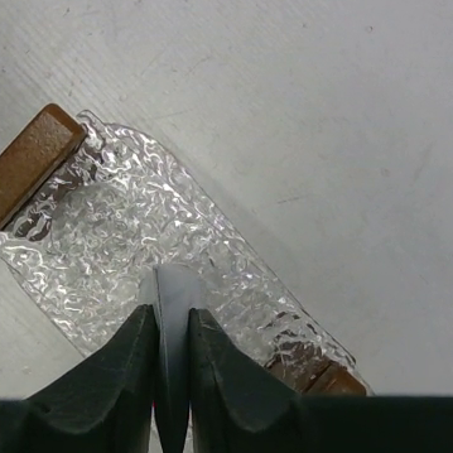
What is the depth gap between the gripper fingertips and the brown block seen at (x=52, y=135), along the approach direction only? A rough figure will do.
About 0.09 m
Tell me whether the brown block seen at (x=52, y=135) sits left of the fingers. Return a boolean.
True
